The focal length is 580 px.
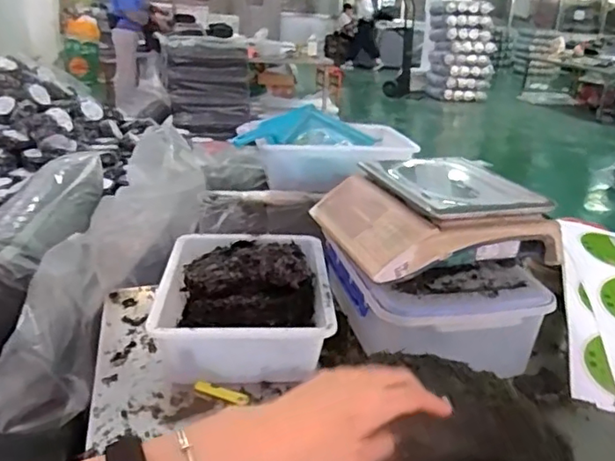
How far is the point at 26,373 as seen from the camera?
3.903 feet

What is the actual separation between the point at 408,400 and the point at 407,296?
1.331 feet

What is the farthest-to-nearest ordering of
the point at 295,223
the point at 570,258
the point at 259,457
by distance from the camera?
the point at 295,223 > the point at 570,258 > the point at 259,457

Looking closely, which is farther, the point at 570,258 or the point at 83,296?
the point at 83,296

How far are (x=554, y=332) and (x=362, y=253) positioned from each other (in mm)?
444

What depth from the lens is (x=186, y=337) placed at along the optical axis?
82.1 cm

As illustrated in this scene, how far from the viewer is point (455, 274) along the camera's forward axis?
91.8 centimetres

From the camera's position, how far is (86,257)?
3.691ft

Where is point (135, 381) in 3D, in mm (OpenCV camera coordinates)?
(-253, 223, 874)

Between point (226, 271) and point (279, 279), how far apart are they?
99 millimetres

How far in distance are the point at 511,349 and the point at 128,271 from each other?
0.771m

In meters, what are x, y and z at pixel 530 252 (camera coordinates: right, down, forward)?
(0.357, 0.035, 0.908)

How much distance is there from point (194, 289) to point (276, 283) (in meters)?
0.143

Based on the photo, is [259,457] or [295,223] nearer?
[259,457]

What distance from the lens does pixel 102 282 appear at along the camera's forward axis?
1.226 metres

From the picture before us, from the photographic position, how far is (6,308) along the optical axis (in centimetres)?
129.1

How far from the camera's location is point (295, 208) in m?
1.193

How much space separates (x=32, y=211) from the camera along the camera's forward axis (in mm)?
1384

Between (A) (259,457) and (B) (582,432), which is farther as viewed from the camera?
(B) (582,432)

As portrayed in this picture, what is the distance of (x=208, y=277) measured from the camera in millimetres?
943

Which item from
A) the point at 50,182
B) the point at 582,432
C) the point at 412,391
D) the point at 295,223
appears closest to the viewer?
the point at 412,391

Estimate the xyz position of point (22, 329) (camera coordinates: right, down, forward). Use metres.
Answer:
(-0.565, 0.197, 1.188)

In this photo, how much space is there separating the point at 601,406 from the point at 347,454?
2.064 ft
